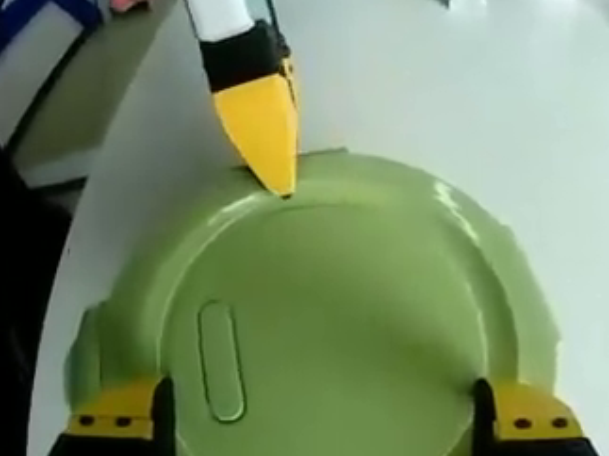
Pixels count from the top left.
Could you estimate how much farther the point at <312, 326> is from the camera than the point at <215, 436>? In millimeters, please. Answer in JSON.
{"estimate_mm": 21}
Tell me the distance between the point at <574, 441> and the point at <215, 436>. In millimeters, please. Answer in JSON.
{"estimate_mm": 103}
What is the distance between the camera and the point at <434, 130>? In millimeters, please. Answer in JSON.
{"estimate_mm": 282}
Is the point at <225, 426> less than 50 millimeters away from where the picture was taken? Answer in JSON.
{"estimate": false}
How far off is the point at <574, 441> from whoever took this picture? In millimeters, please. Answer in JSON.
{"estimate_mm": 63}
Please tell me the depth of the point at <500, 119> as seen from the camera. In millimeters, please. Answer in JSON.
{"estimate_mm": 288}
